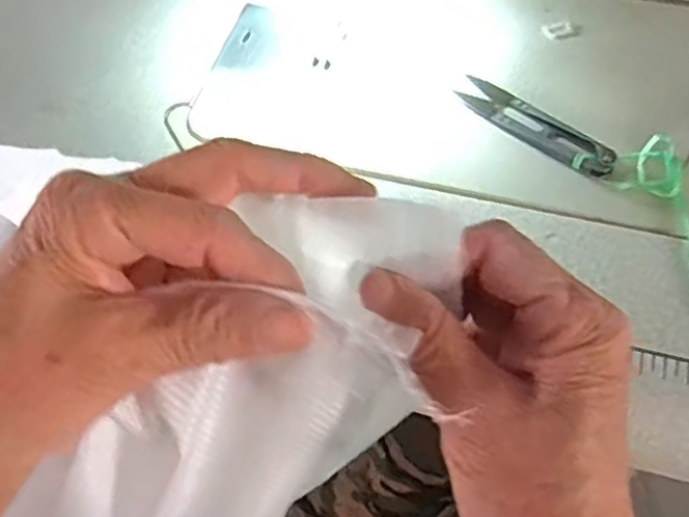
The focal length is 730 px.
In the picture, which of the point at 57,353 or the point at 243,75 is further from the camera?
the point at 243,75

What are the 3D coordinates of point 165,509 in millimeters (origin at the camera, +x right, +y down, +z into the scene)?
(-61, 86, 251)

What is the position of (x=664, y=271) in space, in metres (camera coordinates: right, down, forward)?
(0.152, 0.006, 0.347)

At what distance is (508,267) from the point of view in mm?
216

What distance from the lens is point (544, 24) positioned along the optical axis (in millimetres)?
439

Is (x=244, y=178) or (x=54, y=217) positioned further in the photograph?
(x=244, y=178)

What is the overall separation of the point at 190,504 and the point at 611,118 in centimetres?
29.0

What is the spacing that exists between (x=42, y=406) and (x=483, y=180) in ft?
0.847

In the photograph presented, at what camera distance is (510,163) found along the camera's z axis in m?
0.385

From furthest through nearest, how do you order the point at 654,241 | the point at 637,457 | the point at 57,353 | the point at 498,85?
the point at 498,85 → the point at 654,241 → the point at 637,457 → the point at 57,353

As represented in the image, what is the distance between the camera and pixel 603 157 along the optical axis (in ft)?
1.232

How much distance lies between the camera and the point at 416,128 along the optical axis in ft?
1.327

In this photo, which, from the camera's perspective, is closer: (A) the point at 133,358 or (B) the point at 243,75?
(A) the point at 133,358

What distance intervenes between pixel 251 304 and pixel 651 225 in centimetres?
24.2

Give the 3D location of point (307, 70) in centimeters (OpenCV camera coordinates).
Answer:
(-2.2, -11.1, 43.0)

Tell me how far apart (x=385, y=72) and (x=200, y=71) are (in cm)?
10.9

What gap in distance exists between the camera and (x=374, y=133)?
0.407m

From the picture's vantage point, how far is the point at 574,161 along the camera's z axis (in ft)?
1.242

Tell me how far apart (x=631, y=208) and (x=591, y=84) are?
0.085 metres

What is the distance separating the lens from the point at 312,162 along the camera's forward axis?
0.741 ft

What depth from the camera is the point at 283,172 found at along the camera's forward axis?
0.226 meters

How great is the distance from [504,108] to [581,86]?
47 millimetres

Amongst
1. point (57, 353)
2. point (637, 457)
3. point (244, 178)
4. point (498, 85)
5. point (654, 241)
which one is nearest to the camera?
point (57, 353)
